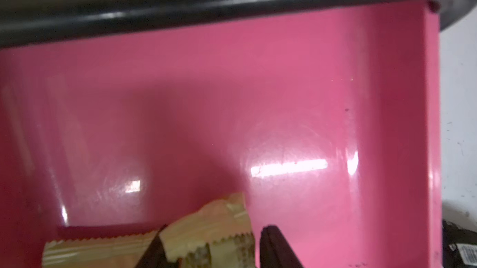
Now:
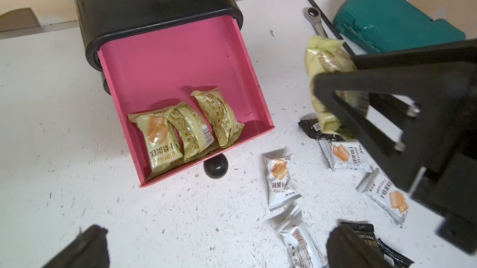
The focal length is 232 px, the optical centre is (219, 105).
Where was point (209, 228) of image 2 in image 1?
out of view
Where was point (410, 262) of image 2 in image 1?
out of view
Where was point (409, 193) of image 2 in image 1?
moved
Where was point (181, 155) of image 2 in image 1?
out of view
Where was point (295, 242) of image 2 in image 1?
out of view
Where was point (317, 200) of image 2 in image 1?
out of view
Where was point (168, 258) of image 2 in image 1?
out of view
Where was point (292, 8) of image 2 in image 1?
out of view
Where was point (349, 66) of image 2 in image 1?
moved
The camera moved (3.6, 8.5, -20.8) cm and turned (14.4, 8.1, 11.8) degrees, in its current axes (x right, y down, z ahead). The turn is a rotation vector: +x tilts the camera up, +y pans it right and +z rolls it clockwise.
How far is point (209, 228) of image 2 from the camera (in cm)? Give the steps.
Match in image 1: out of view, so can't triangulate
Estimated depth ≈ 34.4 cm
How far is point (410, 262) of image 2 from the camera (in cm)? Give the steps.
Match in image 1: out of view, so can't triangulate
Estimated depth ≈ 35.1 cm
